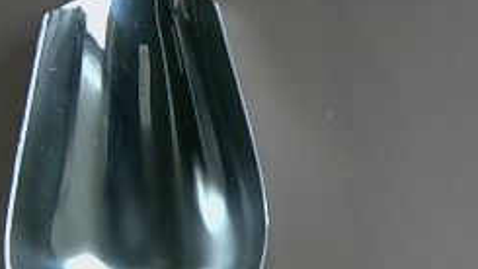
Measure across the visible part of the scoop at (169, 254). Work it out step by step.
Real size ≈ 9.5 cm
Endpoints: (7, 231), (260, 267)
Size in pixels = √((260 − 7)² + (267 − 231)²) = 256 px
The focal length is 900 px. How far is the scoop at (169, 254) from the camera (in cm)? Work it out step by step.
Depth = focal length × real size / size in pixels = 900 × 9.5 / 256 = 33.4 cm
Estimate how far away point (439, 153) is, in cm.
36.4
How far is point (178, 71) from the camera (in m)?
0.35
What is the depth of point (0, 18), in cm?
37.2
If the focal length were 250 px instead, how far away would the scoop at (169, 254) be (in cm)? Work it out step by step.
Depth = focal length × real size / size in pixels = 250 × 9.5 / 256 = 9.3 cm
